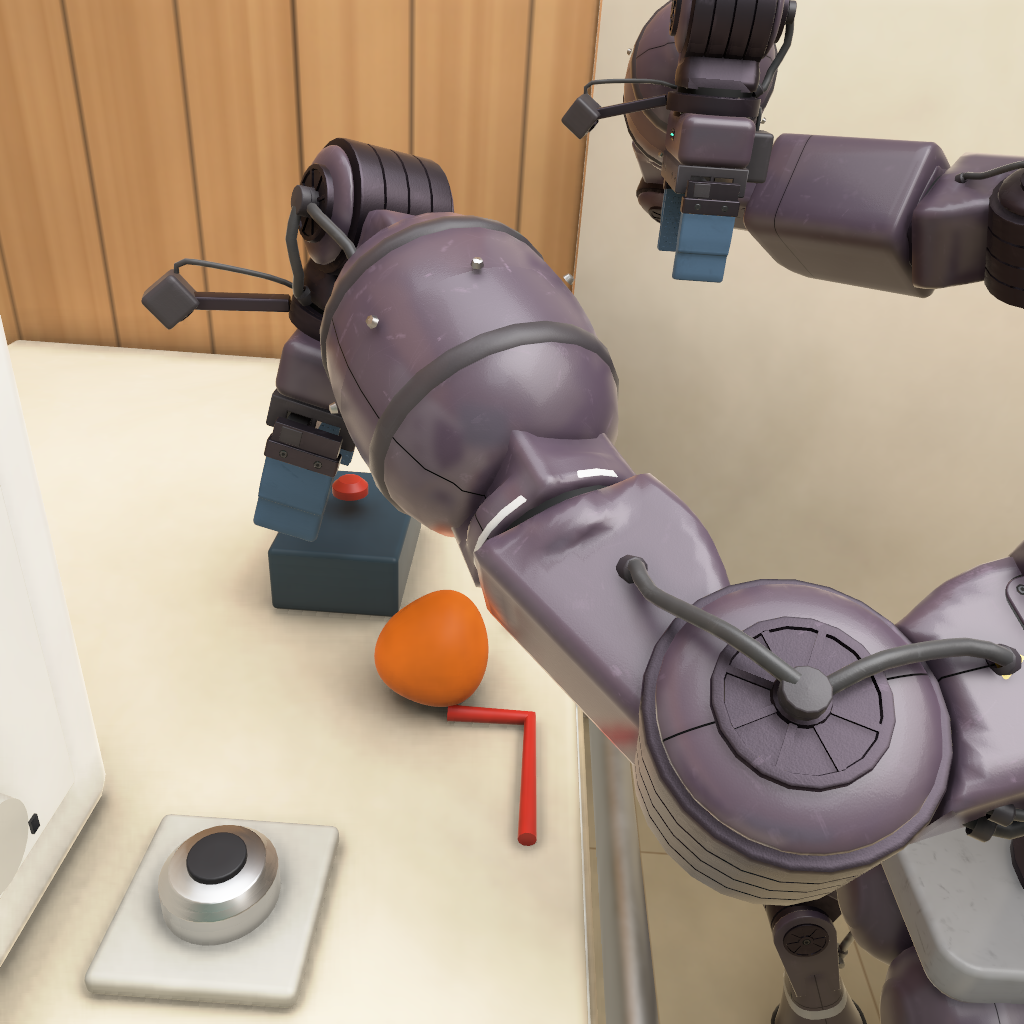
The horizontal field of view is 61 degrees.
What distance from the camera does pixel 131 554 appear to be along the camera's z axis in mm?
662

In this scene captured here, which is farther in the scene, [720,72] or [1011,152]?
[1011,152]

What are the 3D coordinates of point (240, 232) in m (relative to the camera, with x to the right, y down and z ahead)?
(-0.311, -0.320, 0.989)

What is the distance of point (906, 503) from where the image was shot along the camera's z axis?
1570 mm

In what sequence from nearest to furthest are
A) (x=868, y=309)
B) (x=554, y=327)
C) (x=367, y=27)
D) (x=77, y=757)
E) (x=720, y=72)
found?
(x=554, y=327), (x=77, y=757), (x=720, y=72), (x=367, y=27), (x=868, y=309)

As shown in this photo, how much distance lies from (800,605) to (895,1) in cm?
124.6

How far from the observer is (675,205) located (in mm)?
742

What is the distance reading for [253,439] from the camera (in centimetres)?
85.5

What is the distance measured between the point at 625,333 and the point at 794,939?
0.922m

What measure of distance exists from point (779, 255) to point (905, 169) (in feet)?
0.544

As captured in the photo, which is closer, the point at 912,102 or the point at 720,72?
the point at 720,72

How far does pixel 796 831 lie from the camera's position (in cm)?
25.7

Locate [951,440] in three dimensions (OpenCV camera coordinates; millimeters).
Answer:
(768, -125, 1507)

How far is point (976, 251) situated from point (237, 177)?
29.93 inches

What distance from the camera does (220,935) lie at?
1.227ft

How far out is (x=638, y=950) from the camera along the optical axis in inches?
21.52

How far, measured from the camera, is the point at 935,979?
29.93 inches

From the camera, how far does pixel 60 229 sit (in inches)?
39.19

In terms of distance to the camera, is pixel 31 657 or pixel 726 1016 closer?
pixel 31 657

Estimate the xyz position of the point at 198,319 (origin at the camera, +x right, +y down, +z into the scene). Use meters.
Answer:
(-0.378, -0.232, 1.041)

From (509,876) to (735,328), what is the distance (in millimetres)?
1168

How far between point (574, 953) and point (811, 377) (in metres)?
1.245

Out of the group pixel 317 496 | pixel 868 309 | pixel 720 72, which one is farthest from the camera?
pixel 868 309
